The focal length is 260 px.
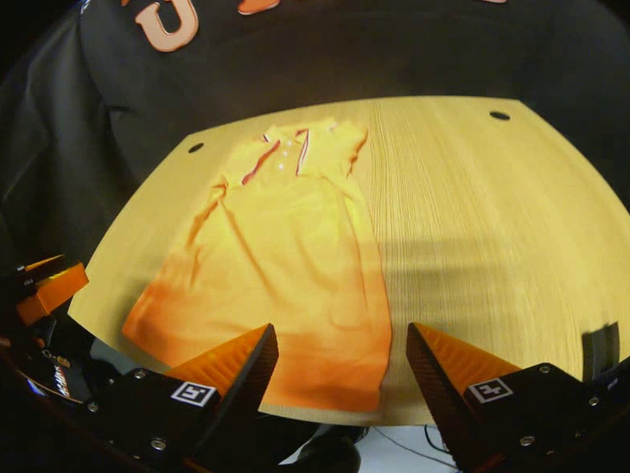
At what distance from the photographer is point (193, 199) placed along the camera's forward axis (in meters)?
0.447

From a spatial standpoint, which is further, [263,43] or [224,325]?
[263,43]

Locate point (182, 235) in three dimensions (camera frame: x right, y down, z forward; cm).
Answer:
(-20.5, 0.1, 35.8)

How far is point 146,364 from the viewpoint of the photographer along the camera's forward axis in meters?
0.225

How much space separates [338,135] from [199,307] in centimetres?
41.6

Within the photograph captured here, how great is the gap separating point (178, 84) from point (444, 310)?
92.1 centimetres

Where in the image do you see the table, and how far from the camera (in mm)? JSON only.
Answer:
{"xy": [509, 233], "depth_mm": 232}

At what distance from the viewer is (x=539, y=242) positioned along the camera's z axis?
208 millimetres

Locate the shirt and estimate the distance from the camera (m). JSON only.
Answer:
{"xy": [286, 257], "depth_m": 0.289}

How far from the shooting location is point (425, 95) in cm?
53.4

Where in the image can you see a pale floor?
[397, 464]

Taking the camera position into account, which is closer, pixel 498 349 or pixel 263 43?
pixel 498 349

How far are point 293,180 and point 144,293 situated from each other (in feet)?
0.989

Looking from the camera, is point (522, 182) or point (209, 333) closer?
point (209, 333)

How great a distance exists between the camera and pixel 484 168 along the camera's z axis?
1.028 ft

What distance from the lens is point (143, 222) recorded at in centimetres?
45.4

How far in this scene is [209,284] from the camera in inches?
11.12

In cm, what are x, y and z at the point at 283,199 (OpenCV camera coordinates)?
(-4.5, -5.9, 36.3)

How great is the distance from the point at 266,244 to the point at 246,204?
102 mm

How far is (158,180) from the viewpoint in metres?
0.579
